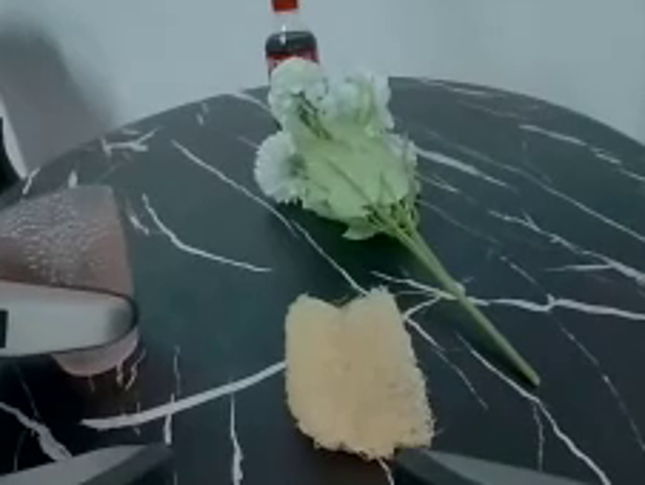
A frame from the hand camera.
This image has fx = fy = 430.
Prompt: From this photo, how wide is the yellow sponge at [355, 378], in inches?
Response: Roughly 2.5 inches

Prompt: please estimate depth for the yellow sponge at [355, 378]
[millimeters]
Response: Roughly 199 millimeters

